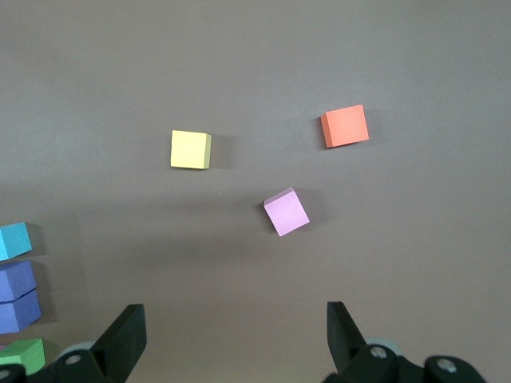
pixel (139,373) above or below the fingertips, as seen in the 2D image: below
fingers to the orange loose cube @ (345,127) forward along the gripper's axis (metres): 0.366
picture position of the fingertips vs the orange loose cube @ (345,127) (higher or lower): lower
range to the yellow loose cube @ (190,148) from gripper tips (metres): 0.405
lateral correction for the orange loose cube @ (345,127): right
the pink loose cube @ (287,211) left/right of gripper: right
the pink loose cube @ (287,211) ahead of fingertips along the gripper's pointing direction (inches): 14.7
